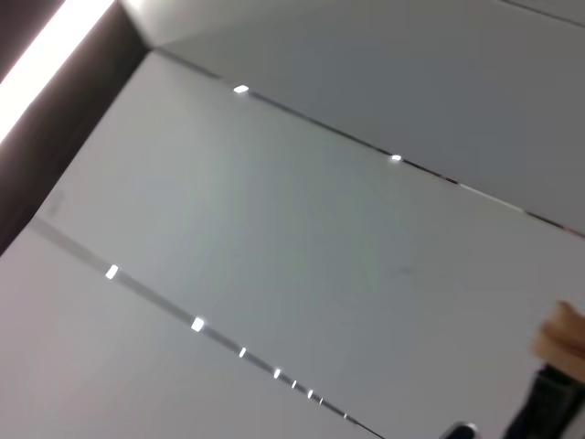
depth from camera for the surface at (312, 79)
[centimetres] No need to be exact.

93 cm

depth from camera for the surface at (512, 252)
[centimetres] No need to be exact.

87 cm

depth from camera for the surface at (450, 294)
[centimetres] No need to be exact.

87 cm

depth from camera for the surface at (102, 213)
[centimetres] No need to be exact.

105 cm

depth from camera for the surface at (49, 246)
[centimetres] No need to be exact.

104 cm

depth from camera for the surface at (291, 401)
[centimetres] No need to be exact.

86 cm

